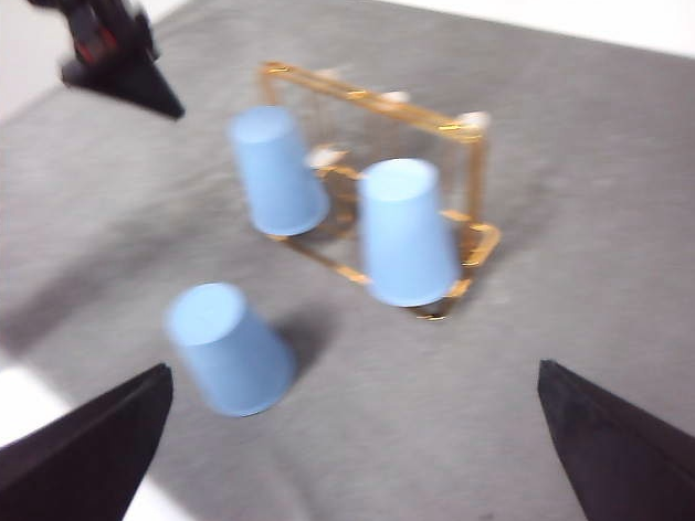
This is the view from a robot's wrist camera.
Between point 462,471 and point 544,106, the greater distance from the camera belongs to point 544,106.
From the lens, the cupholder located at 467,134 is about 37 cm away.
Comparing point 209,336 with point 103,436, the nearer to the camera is point 103,436.
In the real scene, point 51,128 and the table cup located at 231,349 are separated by 60 cm, point to point.
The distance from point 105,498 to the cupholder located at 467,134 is 34 cm.
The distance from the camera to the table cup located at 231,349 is 38 cm.
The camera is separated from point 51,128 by 77 cm.
